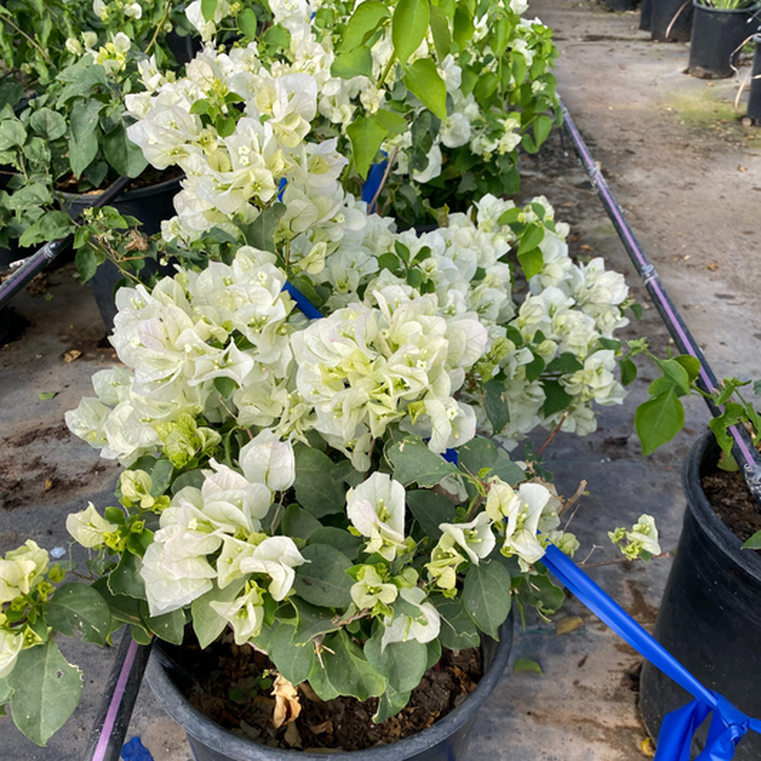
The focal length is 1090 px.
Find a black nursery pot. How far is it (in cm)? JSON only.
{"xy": [149, 224], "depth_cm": 174.2}
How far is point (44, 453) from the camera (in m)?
1.595
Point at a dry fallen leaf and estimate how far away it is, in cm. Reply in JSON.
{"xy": [284, 701], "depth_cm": 92.7}
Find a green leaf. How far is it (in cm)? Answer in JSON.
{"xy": [43, 691], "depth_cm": 71.8}
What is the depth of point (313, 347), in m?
0.759
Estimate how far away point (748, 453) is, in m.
0.986
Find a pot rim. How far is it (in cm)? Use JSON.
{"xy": [377, 753], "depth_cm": 83.0}
